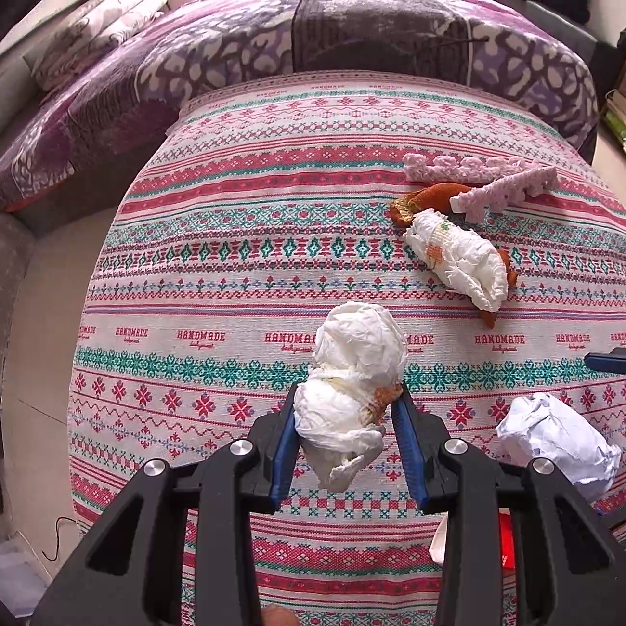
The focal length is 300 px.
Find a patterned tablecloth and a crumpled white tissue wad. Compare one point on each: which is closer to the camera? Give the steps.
Patterned tablecloth: pixel (220, 289), depth ≈ 20.5 cm
Crumpled white tissue wad: pixel (355, 381), depth ≈ 9.4 cm
Depths: 9.4 < 20.5
Closer to the camera: crumpled white tissue wad
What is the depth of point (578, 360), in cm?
17.8
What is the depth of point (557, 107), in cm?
30.0
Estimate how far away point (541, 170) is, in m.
0.206
